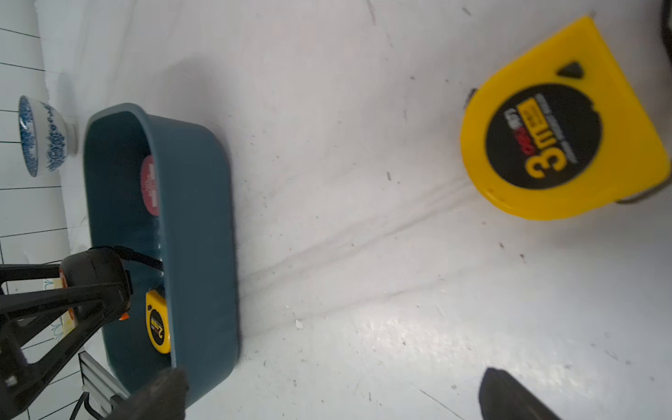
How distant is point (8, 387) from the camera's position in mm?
152

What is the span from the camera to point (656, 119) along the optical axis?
113 millimetres

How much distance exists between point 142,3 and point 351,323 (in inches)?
14.66

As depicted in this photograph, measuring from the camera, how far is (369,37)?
0.573 ft

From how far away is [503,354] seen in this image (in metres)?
0.151

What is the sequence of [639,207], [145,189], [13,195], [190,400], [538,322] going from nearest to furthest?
1. [639,207]
2. [538,322]
3. [190,400]
4. [145,189]
5. [13,195]

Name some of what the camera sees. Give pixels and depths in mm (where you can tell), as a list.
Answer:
- yellow tape measure (563, 124): 108 mm
- dark teal storage box (199, 230): 238 mm
- blue-patterned bowl (44, 134): 465 mm
- orange ring (95, 279)

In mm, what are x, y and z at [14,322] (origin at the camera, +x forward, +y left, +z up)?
(164, 174, -57)

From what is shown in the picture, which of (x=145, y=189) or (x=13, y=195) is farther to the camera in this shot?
(x=13, y=195)

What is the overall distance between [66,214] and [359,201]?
701 millimetres

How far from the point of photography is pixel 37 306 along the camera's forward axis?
0.173 metres

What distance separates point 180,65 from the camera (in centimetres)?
29.5

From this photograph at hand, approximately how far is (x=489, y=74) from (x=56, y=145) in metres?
0.613

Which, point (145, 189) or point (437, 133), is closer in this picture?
point (437, 133)

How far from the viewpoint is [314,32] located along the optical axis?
0.646 feet

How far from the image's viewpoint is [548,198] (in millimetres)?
112

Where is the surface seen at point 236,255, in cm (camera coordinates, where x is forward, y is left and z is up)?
(27.3, 8.9, -3.7)

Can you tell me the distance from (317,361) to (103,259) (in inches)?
6.52
